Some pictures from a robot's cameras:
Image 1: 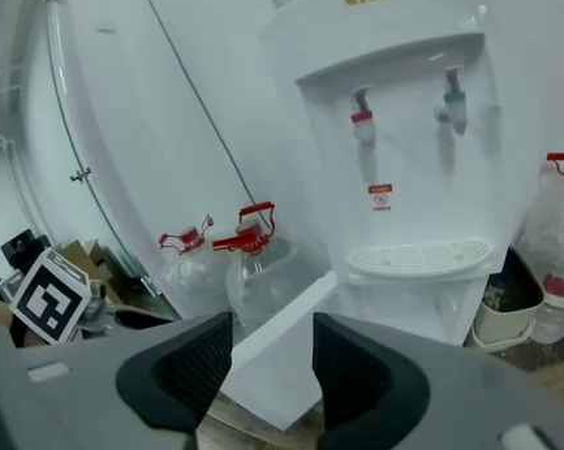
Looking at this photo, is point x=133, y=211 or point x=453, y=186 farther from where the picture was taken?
Point x=133, y=211, I'd say.
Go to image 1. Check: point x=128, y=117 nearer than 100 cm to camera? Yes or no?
Yes.
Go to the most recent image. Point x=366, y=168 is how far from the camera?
The camera is 26.6 cm from point x=366, y=168.
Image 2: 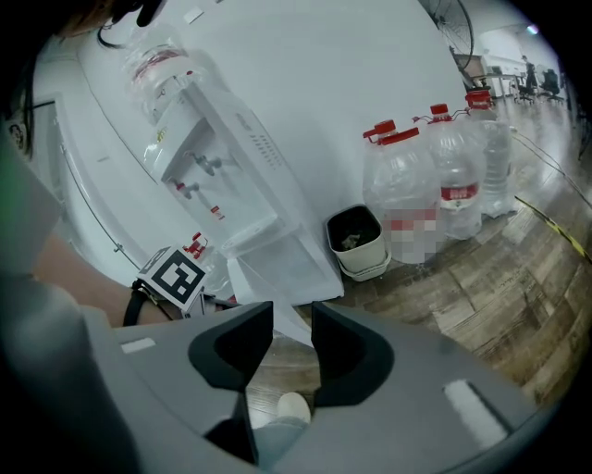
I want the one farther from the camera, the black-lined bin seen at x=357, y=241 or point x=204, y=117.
The farther one is the black-lined bin seen at x=357, y=241.
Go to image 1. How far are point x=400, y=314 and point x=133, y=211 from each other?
Around 93.7 cm, point to point.
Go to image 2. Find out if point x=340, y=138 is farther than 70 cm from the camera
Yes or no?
No.
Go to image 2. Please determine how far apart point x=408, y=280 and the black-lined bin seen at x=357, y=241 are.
approx 25.8 cm
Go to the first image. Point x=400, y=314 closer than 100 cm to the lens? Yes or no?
Yes.
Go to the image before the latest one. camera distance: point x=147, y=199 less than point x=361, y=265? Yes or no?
No.
